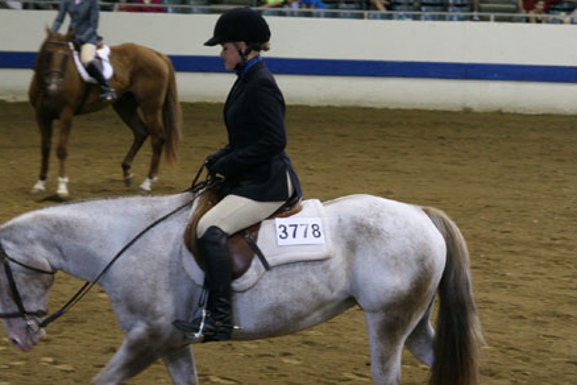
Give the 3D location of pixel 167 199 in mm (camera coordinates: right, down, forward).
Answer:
(-666, 40, 5514)

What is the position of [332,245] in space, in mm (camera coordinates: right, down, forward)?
(233, 283, 5292)

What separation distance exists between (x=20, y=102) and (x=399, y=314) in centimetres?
1775

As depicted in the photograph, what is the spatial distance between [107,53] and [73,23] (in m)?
0.58

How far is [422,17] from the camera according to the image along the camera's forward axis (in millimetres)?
22860

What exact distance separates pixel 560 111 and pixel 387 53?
4064 mm

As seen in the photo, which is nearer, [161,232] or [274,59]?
[161,232]

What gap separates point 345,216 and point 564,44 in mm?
18346

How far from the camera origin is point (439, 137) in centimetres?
1849

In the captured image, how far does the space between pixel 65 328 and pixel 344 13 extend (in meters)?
16.1

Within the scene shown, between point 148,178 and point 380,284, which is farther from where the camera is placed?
point 148,178

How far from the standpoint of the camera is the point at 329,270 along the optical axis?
529 cm

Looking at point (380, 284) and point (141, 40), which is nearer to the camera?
point (380, 284)

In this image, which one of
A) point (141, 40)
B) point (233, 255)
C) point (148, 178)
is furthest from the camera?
point (141, 40)

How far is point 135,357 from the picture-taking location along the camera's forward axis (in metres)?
5.11

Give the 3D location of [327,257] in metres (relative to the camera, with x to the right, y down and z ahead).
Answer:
(0.20, 0.34, 5.27)

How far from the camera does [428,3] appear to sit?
23.3 metres

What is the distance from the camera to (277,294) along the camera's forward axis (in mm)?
5241

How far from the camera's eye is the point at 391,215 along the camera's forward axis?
539 cm

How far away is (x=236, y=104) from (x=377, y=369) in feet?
5.26

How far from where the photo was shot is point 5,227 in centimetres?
527

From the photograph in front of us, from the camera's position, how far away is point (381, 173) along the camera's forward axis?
14481mm

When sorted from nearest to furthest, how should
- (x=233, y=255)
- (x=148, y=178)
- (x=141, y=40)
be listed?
(x=233, y=255) < (x=148, y=178) < (x=141, y=40)
